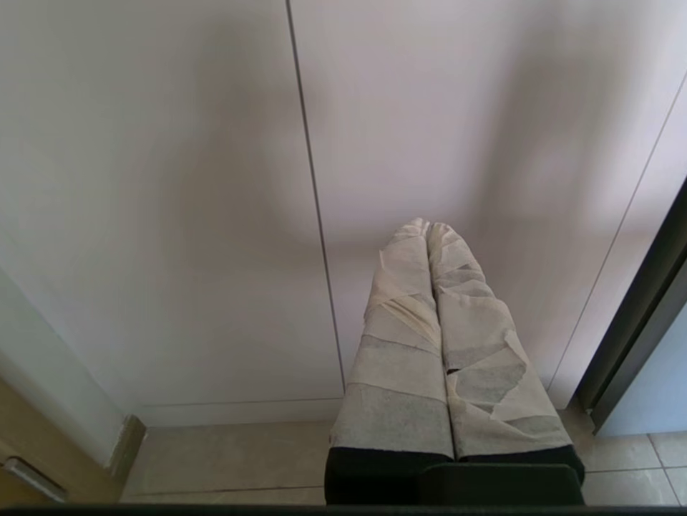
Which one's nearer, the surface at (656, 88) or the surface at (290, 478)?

The surface at (656, 88).

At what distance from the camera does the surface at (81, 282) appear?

754 mm.

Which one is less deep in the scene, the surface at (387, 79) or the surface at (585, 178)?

The surface at (387, 79).

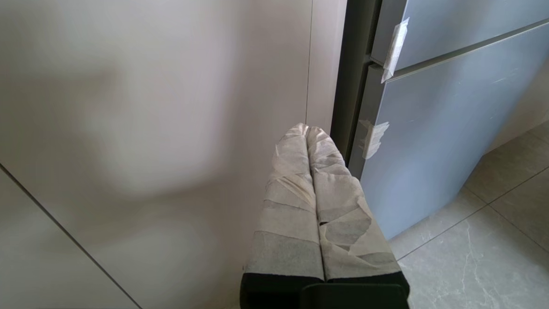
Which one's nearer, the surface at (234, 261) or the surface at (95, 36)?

The surface at (95, 36).

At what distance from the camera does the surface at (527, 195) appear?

1265 mm.

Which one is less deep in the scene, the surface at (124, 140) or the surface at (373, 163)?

The surface at (124, 140).

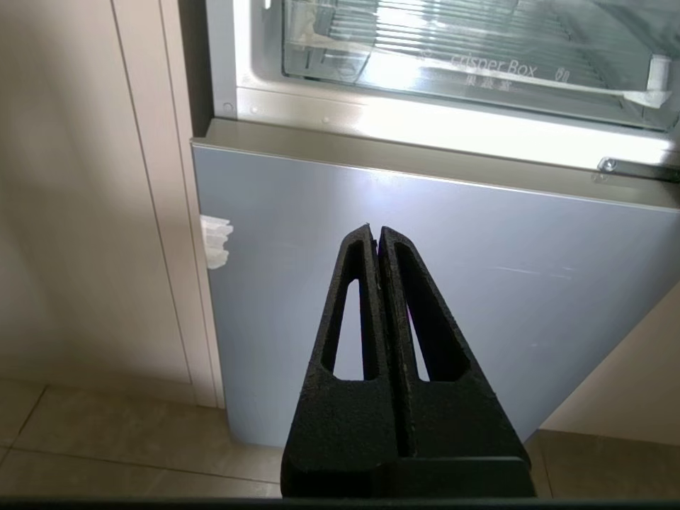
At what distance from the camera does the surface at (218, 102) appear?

529 mm.

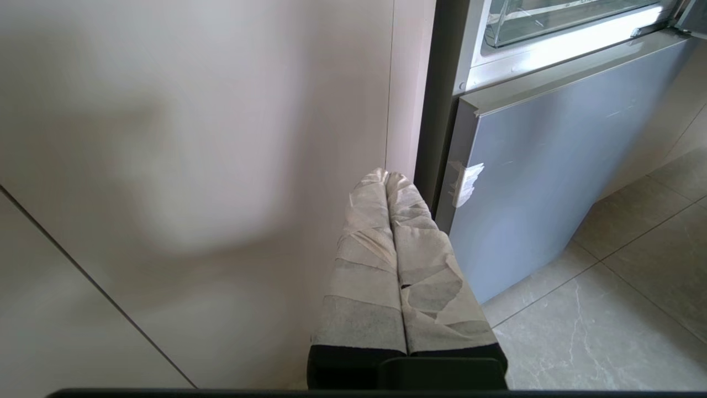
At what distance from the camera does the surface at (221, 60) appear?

388 mm.

